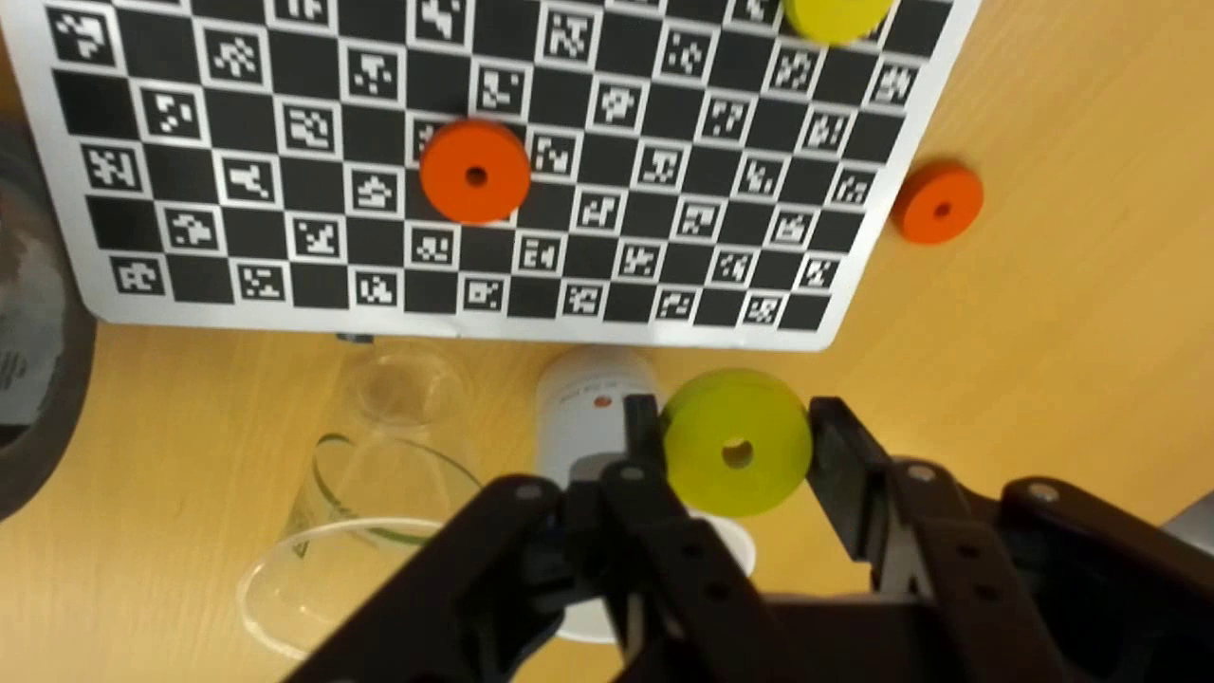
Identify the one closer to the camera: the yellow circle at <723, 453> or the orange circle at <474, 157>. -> The yellow circle
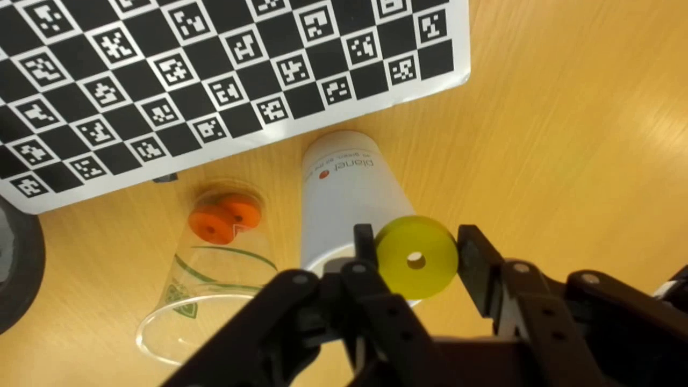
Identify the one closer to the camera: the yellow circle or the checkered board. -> The yellow circle
